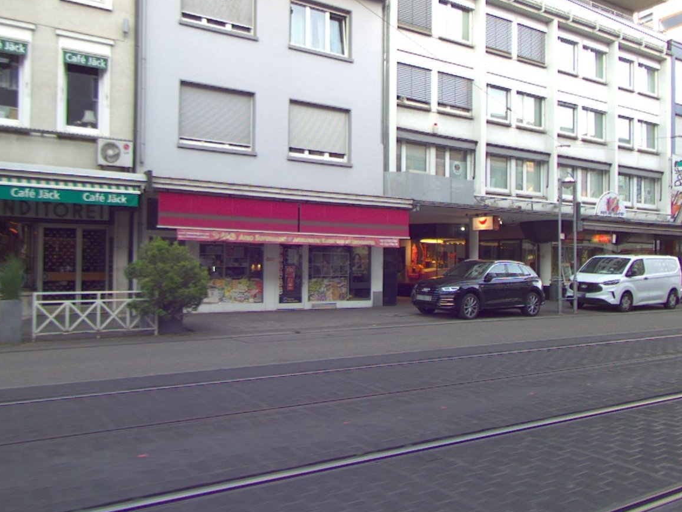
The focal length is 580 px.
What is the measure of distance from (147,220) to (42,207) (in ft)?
8.91

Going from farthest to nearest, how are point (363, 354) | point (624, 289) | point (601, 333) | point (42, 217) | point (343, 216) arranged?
point (624, 289) → point (343, 216) → point (42, 217) → point (601, 333) → point (363, 354)

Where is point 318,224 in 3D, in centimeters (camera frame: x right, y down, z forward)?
(-71, -90, 1706)

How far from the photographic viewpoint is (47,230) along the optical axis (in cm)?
1738

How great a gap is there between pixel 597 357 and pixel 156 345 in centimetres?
724

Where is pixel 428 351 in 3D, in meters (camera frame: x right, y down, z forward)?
(1.34, 1.42, 9.16)

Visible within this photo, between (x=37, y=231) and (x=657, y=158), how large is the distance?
29.6 metres

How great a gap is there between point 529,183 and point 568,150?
2.65 m

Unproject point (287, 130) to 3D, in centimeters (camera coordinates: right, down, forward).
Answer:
(-173, -383, 1831)

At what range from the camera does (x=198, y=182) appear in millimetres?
14763

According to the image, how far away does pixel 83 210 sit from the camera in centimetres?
1456

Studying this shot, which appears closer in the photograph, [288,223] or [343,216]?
[288,223]

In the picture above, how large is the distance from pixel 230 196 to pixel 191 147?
2.10 meters

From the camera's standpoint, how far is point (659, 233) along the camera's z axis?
31.4 m

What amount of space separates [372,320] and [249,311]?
3.59 meters

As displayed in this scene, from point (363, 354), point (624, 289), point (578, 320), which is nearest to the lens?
point (363, 354)

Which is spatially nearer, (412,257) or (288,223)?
(288,223)

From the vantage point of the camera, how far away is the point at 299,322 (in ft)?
46.9

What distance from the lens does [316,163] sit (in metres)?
18.8

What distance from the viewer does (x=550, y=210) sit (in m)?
23.1

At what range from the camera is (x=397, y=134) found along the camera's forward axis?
70.6 feet

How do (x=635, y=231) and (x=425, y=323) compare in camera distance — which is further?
(x=635, y=231)

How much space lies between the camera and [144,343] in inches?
406
